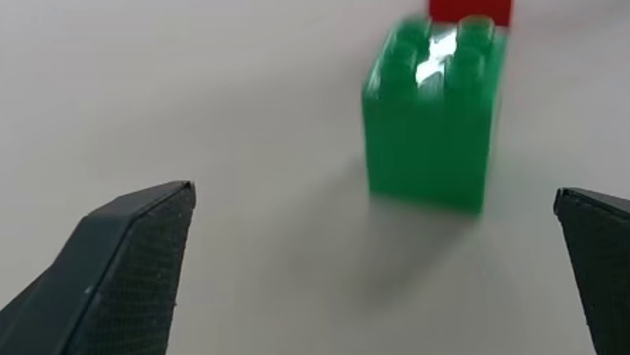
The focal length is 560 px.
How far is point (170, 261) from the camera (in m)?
0.09
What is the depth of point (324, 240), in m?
0.15
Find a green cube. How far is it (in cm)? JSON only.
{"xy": [430, 90], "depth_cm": 13.9}
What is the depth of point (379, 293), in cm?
13.3
